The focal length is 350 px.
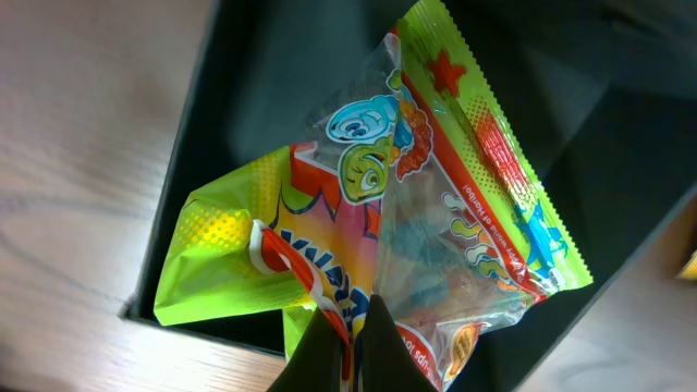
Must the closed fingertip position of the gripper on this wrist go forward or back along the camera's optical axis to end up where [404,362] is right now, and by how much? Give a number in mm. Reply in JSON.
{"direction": "back", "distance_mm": 32}

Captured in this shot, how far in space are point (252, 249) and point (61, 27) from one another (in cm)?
16.9

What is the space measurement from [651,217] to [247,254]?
0.178m

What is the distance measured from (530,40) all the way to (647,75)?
0.077 metres

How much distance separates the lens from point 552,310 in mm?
189

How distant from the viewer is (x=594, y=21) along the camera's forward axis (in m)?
0.190

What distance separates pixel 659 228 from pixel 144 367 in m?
0.335

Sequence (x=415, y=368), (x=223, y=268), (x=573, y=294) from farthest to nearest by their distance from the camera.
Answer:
1. (x=573, y=294)
2. (x=223, y=268)
3. (x=415, y=368)

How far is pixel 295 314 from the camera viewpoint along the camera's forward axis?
0.097 meters

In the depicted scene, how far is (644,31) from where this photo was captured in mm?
193

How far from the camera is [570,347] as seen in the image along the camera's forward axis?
0.957 feet

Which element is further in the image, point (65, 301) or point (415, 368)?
point (65, 301)

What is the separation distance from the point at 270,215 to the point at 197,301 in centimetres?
3.0

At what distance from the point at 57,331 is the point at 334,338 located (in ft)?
0.900

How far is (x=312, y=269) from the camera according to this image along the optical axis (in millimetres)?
83

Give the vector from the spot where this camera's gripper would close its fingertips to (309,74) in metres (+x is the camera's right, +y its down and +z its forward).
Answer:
(-0.019, -0.099, 0.093)

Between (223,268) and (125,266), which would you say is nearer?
(223,268)

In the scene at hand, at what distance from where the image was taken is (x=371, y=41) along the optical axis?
0.184 meters

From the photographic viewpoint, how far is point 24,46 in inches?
6.84

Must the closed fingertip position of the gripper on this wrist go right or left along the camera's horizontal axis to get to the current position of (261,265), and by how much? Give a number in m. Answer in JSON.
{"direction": "left", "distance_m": 0.022}

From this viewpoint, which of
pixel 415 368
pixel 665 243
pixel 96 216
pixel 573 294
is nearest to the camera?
pixel 415 368

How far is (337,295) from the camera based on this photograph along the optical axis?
8.2cm

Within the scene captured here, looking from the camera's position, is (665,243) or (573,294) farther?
(665,243)

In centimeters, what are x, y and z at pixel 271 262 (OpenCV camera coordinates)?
(-2.0, 1.8, 9.4)

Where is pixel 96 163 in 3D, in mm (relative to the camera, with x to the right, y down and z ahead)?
(-142, -18, 200)

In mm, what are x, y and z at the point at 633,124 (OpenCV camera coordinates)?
(151, -37, 183)

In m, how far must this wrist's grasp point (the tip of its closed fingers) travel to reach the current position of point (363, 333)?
0.020
